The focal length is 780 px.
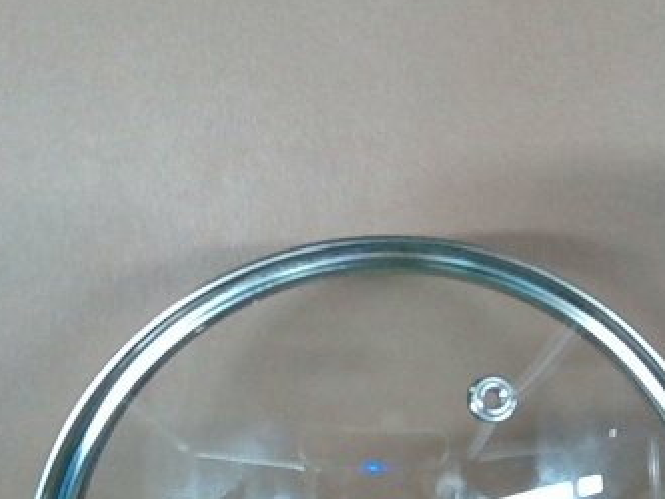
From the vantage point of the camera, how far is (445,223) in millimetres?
240

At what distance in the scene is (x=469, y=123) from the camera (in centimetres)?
23.7

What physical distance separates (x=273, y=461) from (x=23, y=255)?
0.102 m

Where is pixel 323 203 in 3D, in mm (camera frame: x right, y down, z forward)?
(-2, -14, 245)

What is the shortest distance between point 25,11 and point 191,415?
0.432 feet

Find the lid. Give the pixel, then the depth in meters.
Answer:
(385, 461), 0.240 meters

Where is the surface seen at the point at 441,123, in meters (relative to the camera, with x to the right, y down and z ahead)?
(0.033, -0.038, 0.239)

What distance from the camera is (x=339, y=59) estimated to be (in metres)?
0.243

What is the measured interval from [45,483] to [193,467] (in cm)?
6.3

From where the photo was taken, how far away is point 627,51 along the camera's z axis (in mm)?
230

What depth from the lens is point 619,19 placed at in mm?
230

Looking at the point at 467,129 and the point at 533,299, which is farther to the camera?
the point at 467,129

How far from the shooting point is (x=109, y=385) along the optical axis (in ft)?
0.632

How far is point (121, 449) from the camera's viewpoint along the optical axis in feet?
0.803

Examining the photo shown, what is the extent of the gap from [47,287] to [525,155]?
156mm

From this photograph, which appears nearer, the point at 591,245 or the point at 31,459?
the point at 591,245

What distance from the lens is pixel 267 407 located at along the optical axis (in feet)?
0.802
